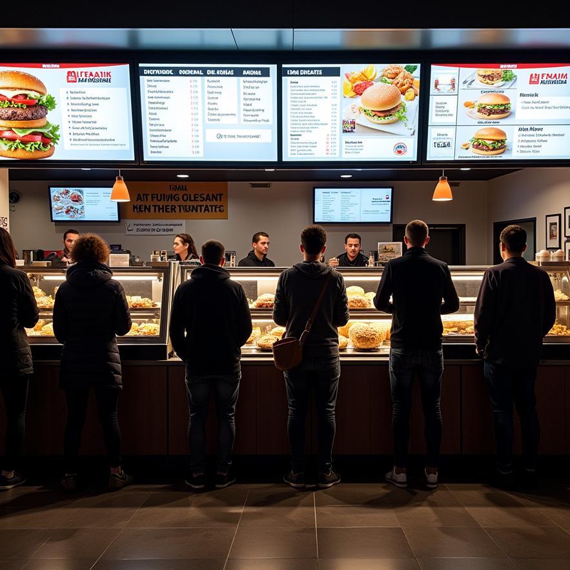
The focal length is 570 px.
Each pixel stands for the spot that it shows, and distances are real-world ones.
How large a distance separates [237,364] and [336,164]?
1.82 m

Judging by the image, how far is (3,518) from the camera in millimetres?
3668

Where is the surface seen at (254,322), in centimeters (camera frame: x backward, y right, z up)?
(-490, -26, -32)

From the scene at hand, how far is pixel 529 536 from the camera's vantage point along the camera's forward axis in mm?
3408

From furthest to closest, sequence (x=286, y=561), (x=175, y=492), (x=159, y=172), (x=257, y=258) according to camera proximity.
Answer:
(x=159, y=172) > (x=257, y=258) > (x=175, y=492) > (x=286, y=561)

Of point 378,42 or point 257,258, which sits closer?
point 378,42

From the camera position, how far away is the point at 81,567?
303cm

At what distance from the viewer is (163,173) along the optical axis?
31.0 ft

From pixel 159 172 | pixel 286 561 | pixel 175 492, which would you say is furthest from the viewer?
pixel 159 172

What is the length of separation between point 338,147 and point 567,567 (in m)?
3.23

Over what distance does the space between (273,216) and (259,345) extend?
6084 millimetres

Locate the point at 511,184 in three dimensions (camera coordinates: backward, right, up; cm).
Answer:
(-938, 373, 166)

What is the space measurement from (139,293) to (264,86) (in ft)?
6.62

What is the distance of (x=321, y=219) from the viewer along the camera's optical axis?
10096mm

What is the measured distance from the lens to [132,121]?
4547mm

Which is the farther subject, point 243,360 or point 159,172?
point 159,172

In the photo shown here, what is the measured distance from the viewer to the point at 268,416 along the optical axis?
4.45 meters

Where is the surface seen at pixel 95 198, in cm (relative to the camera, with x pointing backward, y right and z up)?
(-998, -334, 153)

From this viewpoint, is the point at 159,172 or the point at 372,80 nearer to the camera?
the point at 372,80

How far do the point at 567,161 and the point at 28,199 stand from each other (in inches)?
351

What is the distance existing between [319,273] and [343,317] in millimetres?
385

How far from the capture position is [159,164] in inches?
182

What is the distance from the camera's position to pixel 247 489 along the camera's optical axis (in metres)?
4.17
